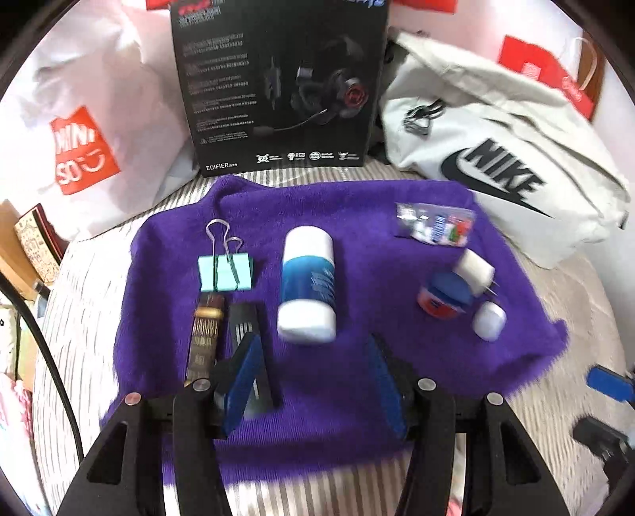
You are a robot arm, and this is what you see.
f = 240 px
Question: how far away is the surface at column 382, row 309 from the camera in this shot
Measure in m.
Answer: 0.178m

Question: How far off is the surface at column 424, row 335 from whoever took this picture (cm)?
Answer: 16.7cm

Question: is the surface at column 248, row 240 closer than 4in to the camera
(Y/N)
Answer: N

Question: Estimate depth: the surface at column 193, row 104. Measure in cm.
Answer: 18.5cm

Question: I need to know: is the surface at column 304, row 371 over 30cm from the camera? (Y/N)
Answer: N

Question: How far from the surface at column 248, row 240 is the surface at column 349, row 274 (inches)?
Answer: 3.6in

